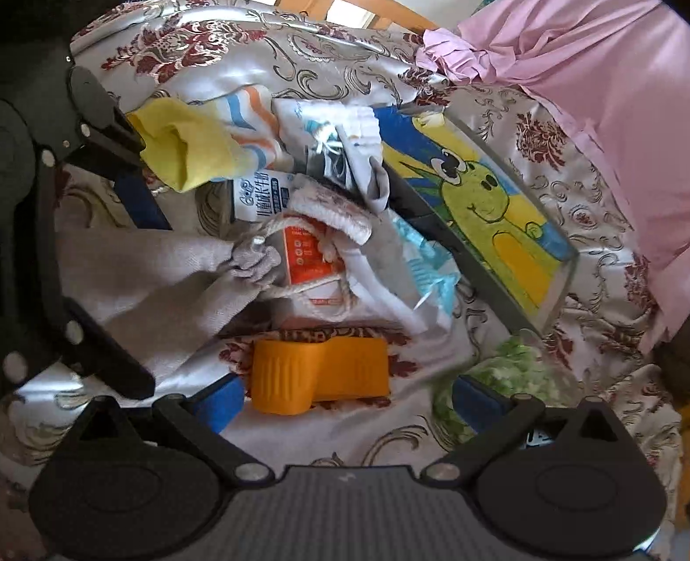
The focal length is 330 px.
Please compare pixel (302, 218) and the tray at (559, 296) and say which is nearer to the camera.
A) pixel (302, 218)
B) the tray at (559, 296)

A

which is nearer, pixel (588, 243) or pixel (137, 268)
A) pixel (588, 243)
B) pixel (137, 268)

B

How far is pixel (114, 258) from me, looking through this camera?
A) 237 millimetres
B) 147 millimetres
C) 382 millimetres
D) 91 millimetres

B

